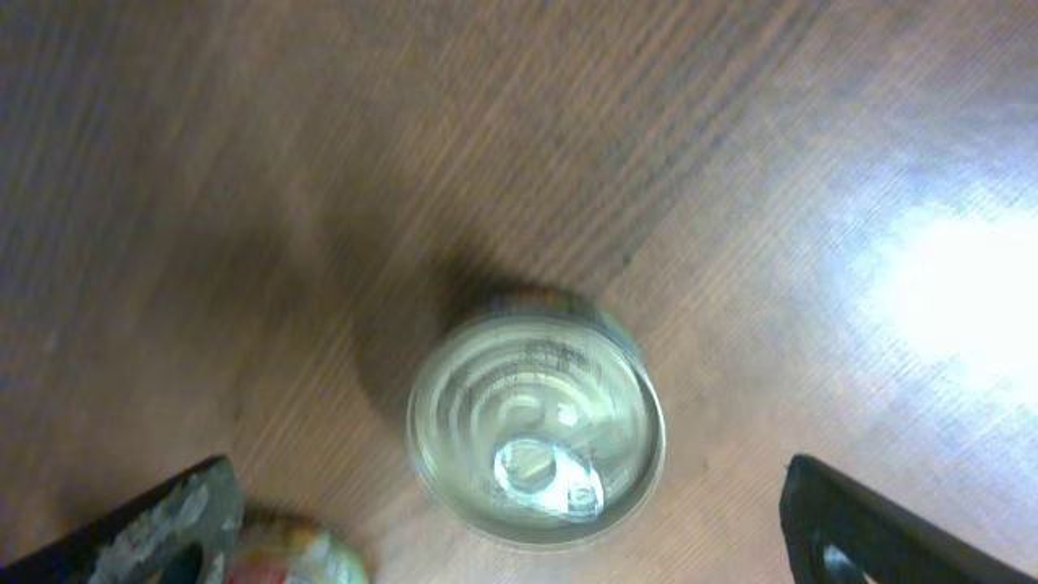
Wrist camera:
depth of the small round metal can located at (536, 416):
15.3 centimeters
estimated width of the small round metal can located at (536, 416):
7.6 centimeters
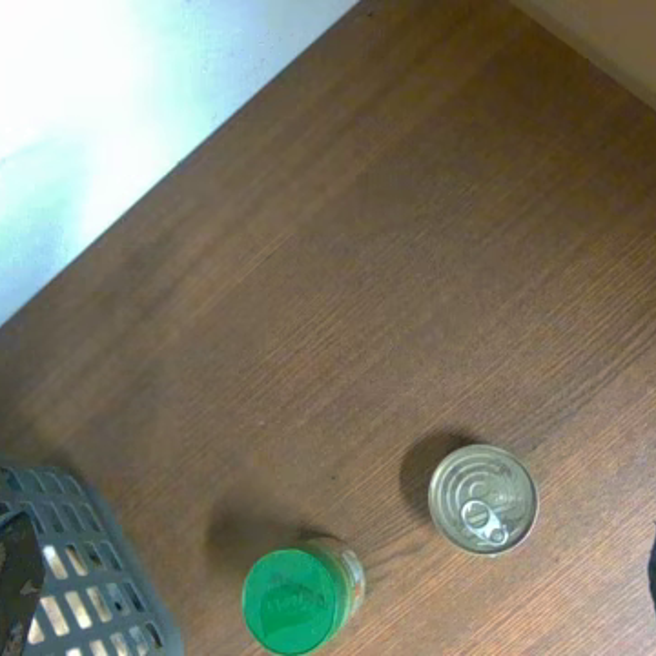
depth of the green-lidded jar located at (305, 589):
37.9 centimeters
